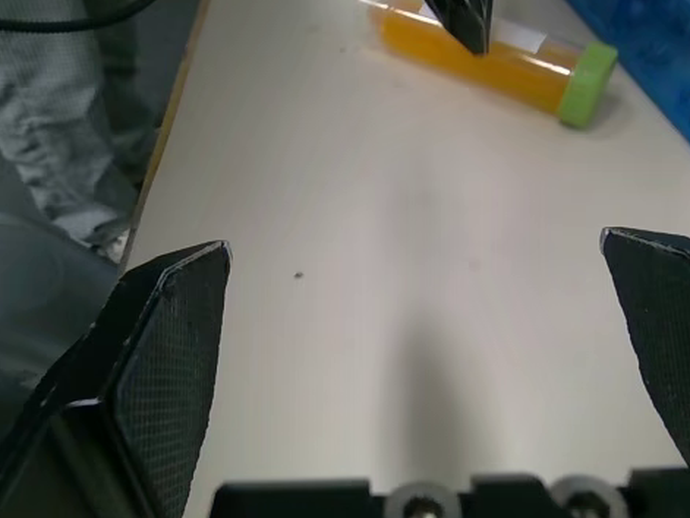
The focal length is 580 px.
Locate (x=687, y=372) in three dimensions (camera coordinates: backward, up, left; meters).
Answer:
(-0.077, -0.016, -0.047)

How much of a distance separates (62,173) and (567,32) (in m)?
0.822

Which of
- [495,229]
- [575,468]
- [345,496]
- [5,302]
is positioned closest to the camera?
[345,496]

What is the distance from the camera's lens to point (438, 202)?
0.709ft

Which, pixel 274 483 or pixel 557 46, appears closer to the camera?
pixel 274 483

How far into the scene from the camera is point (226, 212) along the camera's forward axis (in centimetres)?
21.2

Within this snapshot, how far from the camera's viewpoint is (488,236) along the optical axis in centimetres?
20.7

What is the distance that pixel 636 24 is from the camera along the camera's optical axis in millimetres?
264

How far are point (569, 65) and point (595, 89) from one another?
0.015 metres

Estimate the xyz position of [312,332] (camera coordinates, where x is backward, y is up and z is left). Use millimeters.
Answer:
(-182, -23, 10)

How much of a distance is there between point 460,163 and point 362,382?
0.339ft

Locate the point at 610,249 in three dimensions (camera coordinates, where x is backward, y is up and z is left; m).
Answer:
(-0.098, 0.002, -0.046)

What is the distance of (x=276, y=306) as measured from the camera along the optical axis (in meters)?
0.187

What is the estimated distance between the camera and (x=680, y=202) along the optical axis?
0.221 meters

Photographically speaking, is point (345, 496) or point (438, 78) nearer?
point (345, 496)

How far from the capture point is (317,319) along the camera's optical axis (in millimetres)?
184

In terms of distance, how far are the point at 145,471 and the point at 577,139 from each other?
0.742ft

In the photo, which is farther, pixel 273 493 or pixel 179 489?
pixel 179 489

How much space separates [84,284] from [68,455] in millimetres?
351

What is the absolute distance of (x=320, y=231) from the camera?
0.206 metres

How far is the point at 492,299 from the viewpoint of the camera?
19.0 cm

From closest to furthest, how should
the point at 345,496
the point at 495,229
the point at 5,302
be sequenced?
the point at 345,496 < the point at 495,229 < the point at 5,302

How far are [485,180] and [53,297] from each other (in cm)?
27.4
